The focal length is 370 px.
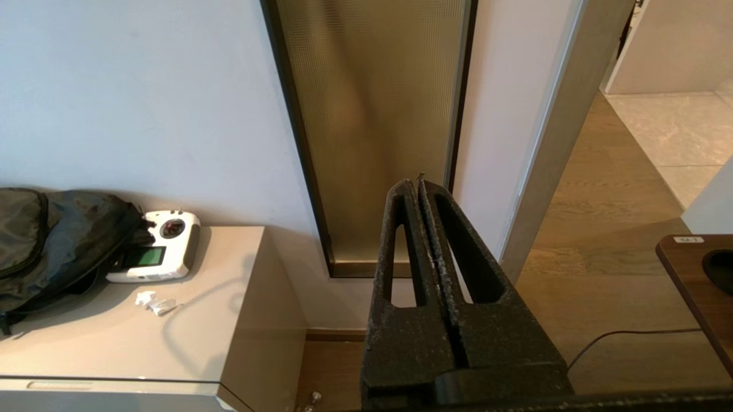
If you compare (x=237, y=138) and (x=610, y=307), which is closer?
(x=237, y=138)

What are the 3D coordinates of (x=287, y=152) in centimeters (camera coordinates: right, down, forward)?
(-15.1, -10.2, 69.0)

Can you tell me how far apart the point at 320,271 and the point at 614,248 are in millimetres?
1344

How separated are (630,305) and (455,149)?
1.237 meters

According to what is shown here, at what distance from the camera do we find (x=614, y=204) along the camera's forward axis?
69.47 inches

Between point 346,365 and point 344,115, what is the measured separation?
0.963m

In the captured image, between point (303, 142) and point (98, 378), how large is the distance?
1.757 ft

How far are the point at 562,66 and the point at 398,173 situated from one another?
0.331 meters

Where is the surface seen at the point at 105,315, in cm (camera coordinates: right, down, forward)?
(-50.3, 20.8, 69.9)

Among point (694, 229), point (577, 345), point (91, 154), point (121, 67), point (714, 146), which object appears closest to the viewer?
point (121, 67)

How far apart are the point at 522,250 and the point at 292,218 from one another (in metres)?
0.539

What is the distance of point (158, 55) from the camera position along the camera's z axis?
553 mm

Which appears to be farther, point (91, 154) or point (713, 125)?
point (713, 125)

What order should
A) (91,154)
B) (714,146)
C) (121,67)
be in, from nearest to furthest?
(121,67), (91,154), (714,146)

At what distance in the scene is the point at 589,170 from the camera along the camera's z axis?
193.1 cm

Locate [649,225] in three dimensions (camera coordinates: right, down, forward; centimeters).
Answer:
(129.7, 8.4, 167.9)

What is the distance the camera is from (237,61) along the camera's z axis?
0.558m

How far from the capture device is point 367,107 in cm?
62.1

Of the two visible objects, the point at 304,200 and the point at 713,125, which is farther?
the point at 713,125

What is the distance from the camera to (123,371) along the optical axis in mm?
625

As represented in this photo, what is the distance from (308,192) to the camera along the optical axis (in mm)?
762

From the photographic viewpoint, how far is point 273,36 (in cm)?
52.4

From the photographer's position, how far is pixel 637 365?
4.115 feet
